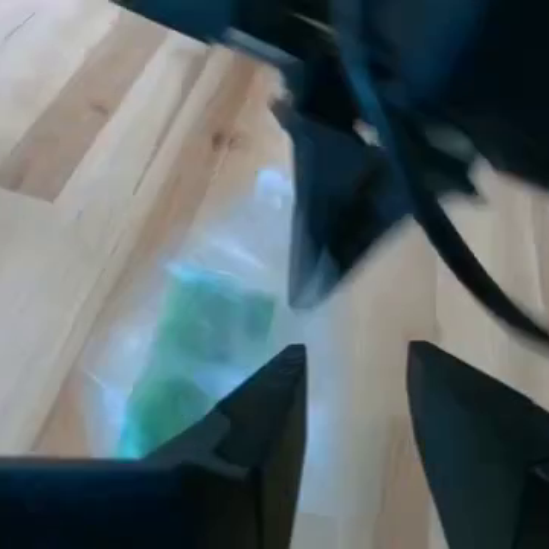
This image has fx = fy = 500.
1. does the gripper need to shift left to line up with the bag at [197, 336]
Yes
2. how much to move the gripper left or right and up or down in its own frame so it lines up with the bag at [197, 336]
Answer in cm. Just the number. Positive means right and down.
(-7.7, 8.0)
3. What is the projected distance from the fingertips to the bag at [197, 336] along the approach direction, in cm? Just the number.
17.4
